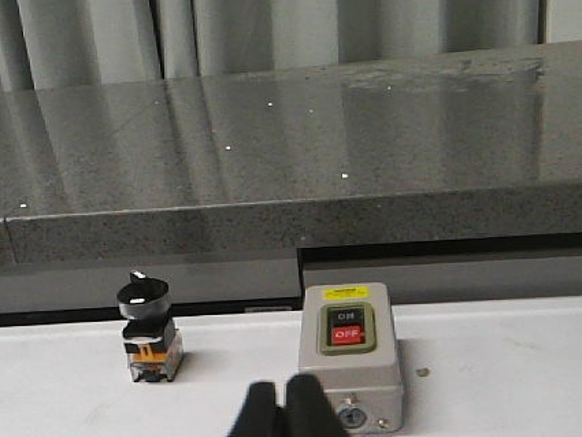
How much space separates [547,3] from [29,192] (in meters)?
0.819

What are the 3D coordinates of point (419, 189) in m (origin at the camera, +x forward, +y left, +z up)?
(0.491, -0.093, 0.021)

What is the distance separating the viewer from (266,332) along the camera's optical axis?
20.09 inches

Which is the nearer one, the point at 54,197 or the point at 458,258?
the point at 458,258

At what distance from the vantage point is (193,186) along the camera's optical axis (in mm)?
551

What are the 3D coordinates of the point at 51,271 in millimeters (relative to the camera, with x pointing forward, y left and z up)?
(540, 193, -43)

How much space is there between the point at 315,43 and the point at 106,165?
0.547 m

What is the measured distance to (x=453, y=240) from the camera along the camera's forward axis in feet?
1.681

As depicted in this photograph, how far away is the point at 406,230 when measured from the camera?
0.496m

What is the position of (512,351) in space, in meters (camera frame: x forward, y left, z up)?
(0.455, -0.149, -0.089)

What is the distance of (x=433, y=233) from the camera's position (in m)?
0.495

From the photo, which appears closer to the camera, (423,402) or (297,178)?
(423,402)

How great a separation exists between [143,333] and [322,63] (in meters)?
0.745

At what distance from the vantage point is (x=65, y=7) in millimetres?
1094

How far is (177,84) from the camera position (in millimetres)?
1043

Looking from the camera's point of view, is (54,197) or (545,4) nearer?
(54,197)

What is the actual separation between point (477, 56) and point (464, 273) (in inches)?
22.67

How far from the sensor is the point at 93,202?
0.537 meters

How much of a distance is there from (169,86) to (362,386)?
74.5cm

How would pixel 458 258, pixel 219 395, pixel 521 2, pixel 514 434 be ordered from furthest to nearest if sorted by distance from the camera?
1. pixel 521 2
2. pixel 458 258
3. pixel 219 395
4. pixel 514 434

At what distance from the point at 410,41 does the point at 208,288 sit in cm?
69.9

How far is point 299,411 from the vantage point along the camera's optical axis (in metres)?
0.097

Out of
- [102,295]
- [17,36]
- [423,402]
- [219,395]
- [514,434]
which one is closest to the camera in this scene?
[514,434]
